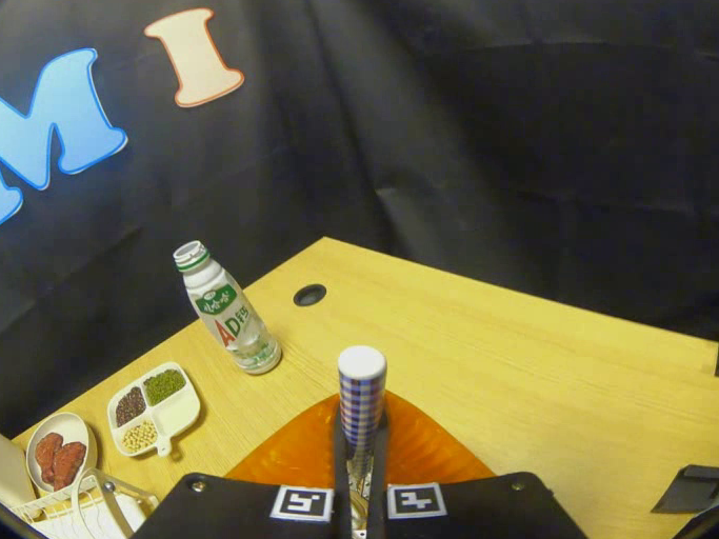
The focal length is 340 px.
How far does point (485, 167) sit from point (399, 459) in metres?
0.677

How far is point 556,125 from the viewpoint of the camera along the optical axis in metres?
0.500

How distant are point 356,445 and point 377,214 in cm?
83.1

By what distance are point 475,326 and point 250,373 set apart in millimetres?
275

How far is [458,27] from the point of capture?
488mm

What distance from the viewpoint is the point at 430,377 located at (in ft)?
1.084

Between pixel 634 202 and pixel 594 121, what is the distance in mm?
185

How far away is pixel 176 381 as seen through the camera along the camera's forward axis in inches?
15.58

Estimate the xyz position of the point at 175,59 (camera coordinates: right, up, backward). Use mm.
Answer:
(-392, 501, -514)

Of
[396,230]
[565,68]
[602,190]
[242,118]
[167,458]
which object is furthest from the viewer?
[396,230]

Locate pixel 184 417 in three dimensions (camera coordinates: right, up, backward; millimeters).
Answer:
(-207, -202, -335)

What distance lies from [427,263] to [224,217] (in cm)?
52.0

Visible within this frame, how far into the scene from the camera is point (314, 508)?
62 mm

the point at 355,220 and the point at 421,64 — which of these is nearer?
the point at 421,64

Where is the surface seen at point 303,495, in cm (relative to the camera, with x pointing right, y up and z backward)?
(-1.4, -6.5, -6.8)

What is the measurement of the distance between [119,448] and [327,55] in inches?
38.58

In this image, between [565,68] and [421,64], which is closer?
[565,68]

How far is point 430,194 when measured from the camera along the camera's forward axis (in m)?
0.769

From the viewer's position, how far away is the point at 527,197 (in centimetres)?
61.9

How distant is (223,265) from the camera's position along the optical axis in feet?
2.240

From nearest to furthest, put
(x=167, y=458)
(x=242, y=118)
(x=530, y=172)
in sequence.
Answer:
(x=167, y=458) → (x=530, y=172) → (x=242, y=118)

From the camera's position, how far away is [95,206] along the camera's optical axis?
47.9cm

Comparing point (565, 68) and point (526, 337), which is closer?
point (526, 337)
